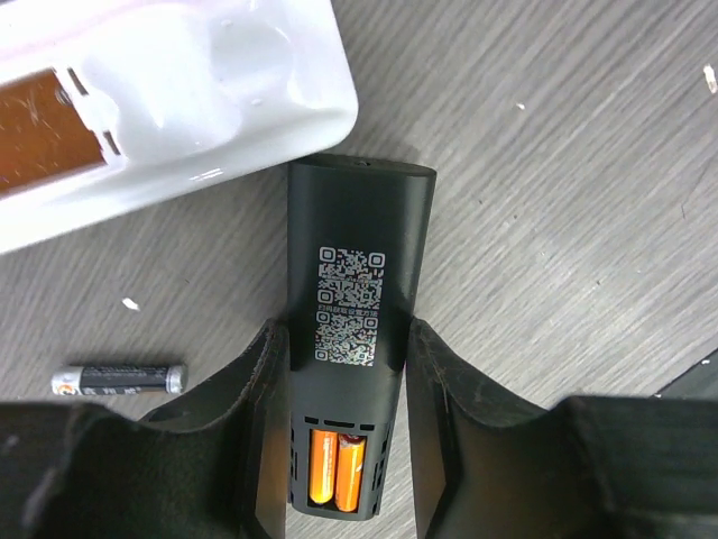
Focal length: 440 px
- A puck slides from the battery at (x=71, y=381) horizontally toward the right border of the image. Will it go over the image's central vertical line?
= yes
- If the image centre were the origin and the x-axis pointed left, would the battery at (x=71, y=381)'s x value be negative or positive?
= positive
